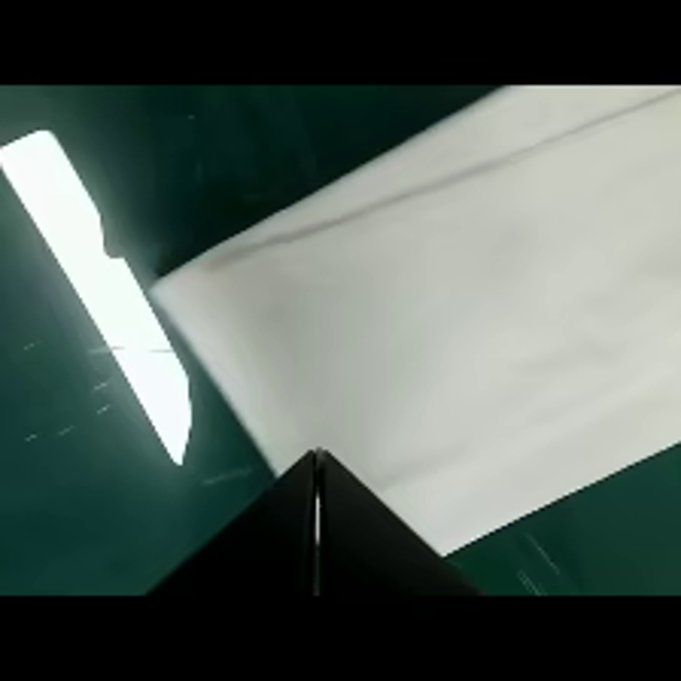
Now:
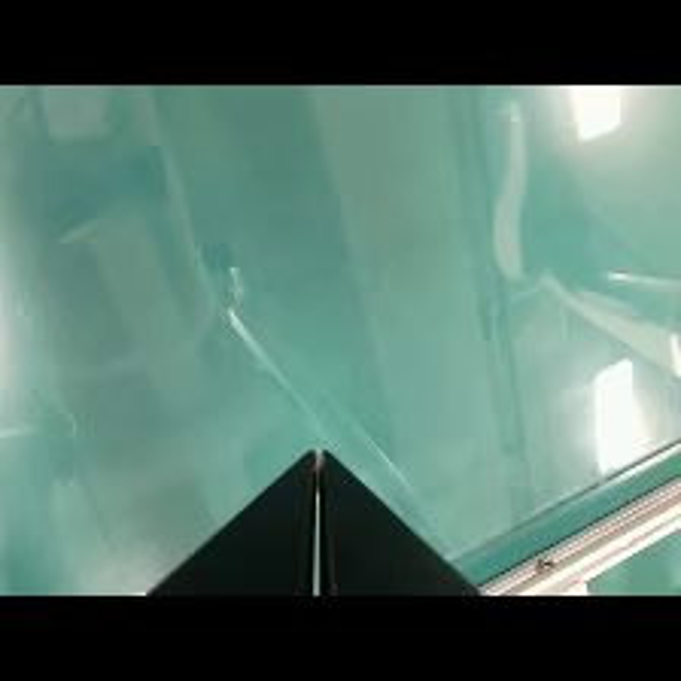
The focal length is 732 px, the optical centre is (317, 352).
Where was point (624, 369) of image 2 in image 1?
out of view
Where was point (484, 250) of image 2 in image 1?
out of view
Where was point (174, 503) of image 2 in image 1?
out of view
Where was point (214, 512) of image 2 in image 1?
out of view
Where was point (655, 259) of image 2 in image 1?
out of view
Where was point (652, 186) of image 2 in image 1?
out of view
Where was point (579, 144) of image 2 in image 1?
out of view
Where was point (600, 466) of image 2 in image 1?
out of view
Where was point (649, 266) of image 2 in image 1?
out of view
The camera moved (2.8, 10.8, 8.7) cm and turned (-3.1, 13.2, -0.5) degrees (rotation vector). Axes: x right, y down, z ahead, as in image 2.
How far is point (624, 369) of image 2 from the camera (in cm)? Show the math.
In image 1: out of view, so can't triangulate
Estimated depth ~ 41.1 cm
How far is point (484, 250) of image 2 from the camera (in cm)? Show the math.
In image 1: out of view, so can't triangulate
Estimated depth ~ 34.6 cm
